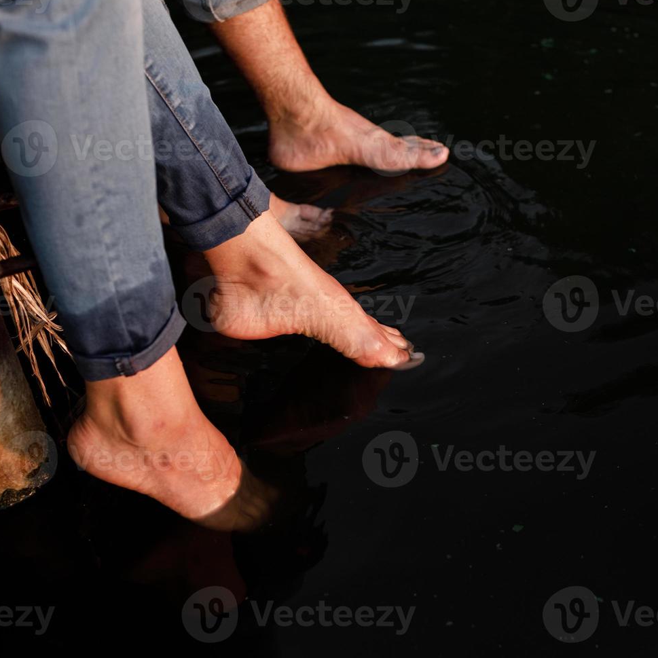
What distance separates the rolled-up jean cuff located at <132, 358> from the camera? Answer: about 1.265 meters
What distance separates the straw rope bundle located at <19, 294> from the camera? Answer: about 1.481 meters
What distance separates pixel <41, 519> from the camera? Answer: about 1.465 meters
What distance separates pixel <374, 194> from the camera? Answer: about 1.910 meters
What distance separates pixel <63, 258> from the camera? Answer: about 1.211 meters
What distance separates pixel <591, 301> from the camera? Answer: about 1.673 meters
